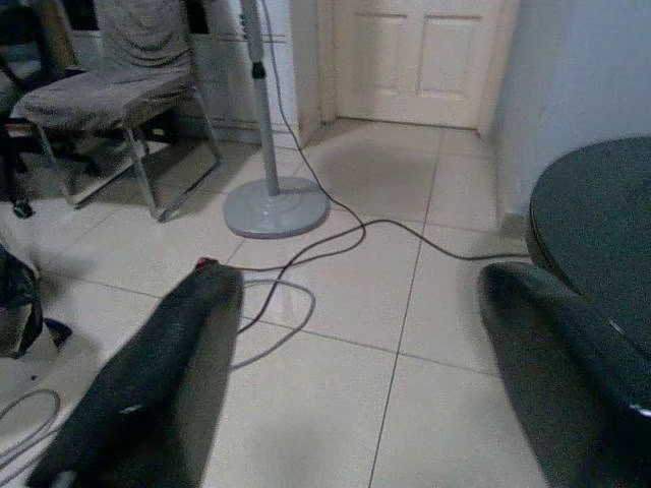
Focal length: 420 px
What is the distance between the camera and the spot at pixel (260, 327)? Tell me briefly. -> I'd estimate 1045 mm.
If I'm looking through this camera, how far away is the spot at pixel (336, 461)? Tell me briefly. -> The camera is 800 mm from the spot at pixel (336, 461).
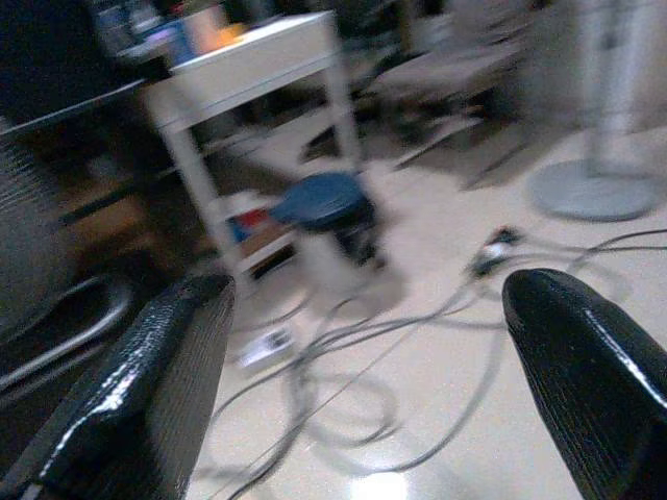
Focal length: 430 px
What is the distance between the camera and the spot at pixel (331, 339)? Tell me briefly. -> I'd estimate 1158 mm.
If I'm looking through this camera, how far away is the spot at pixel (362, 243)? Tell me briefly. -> The camera is 1165 mm from the spot at pixel (362, 243).
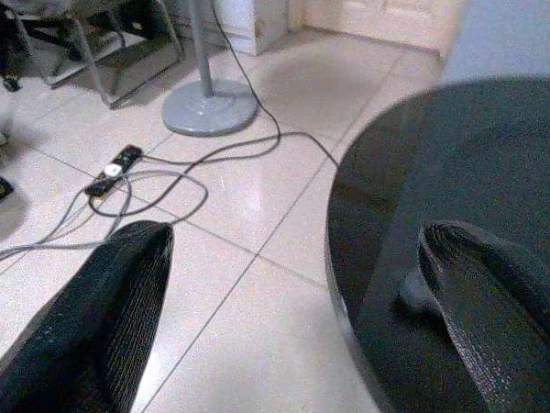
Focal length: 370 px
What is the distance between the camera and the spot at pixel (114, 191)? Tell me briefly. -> I'd estimate 1139 mm.
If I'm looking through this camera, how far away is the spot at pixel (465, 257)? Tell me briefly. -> The camera is 85 mm from the spot at pixel (465, 257).
